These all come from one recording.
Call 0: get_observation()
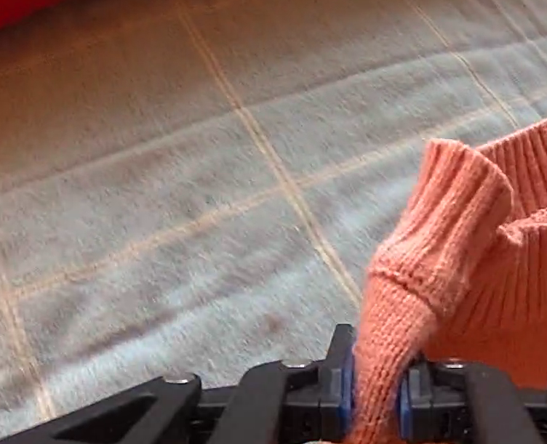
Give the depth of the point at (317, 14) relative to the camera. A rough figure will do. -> 33 cm.
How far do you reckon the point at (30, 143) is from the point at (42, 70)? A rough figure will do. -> 5 cm.
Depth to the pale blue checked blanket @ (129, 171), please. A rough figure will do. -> 27 cm.
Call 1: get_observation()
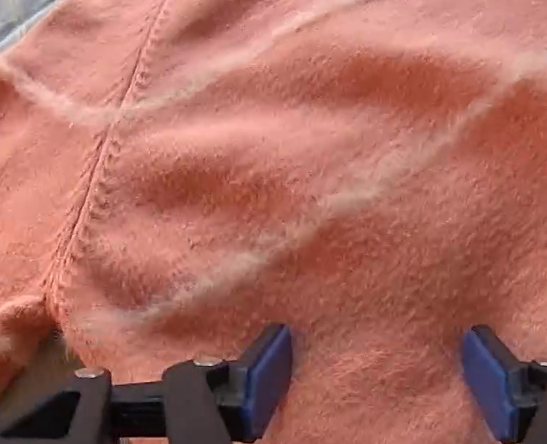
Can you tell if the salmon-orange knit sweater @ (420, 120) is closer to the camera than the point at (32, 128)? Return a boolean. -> True
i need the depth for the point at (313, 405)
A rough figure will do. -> 15 cm.
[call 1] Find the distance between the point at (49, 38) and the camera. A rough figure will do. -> 27 cm.
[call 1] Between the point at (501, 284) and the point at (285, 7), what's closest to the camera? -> The point at (501, 284).
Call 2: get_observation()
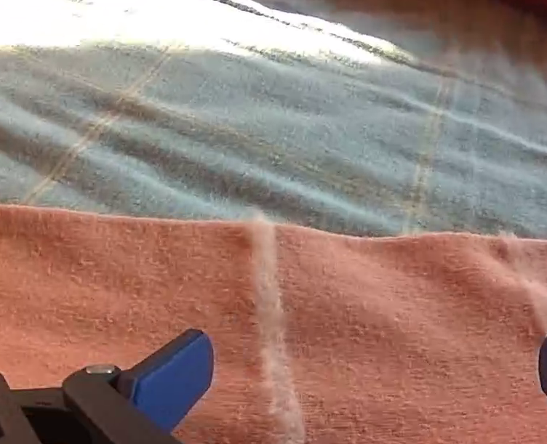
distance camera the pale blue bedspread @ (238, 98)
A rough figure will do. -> 29 cm.
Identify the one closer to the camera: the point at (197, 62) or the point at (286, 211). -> The point at (286, 211).
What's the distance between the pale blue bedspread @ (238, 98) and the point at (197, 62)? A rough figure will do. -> 4 cm.
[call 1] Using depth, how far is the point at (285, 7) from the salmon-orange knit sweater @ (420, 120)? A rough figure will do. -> 9 cm.
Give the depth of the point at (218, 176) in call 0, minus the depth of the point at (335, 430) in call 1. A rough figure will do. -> 13 cm.
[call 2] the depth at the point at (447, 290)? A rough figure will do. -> 21 cm.
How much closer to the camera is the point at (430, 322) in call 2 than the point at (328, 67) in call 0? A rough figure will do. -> 12 cm.
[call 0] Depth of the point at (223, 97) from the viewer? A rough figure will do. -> 30 cm.
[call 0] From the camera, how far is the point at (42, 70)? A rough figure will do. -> 29 cm.
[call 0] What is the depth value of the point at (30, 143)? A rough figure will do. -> 27 cm.
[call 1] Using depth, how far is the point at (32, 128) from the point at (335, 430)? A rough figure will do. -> 19 cm.
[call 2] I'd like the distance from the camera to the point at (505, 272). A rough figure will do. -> 22 cm.
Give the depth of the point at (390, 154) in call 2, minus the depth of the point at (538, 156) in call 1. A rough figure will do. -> 10 cm.
